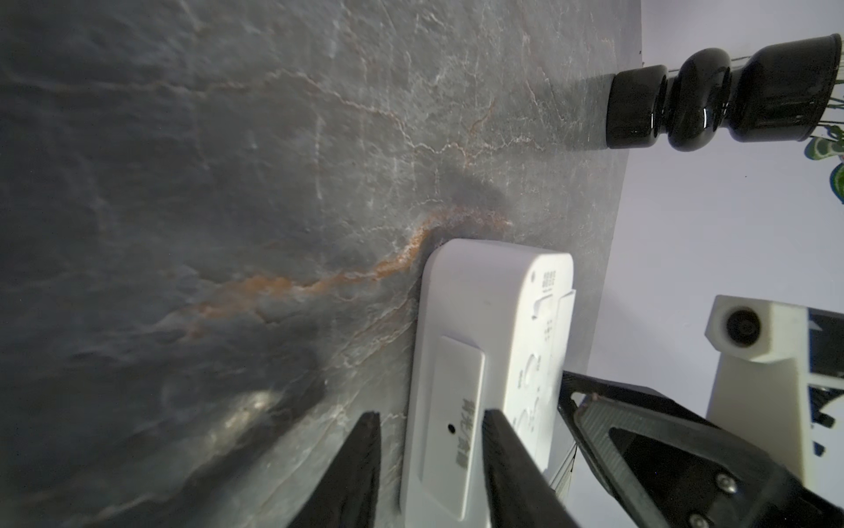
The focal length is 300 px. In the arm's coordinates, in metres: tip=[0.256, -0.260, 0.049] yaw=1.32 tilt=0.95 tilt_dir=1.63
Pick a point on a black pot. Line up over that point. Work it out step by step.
Black pot: at (769, 97)
Going straight down, the gripper lands at: (361, 390)
Offset right in the image ≈ 0.400 m
Offset up in the image ≈ 0.152 m
Image right, in the arm's axes = (cos(yaw), sin(yaw)) = (cos(1.32), sin(1.32)) = (0.248, 0.969)
Image up, in the arm's axes = (-sin(yaw), cos(yaw)) = (-0.969, 0.248)
Move = offset right × image right + offset up × image up = 0.400 × (0.248, 0.969) + 0.152 × (-0.969, 0.248) = (-0.048, 0.425) m
Goal = tip + move = (0.256, -0.260) + (-0.048, 0.425) = (0.208, 0.165) m
Length of the move = √((-0.048)² + 0.425²) = 0.428 m
Lined up already (within 0.02 m)? 0.428 ≥ 0.02, so no
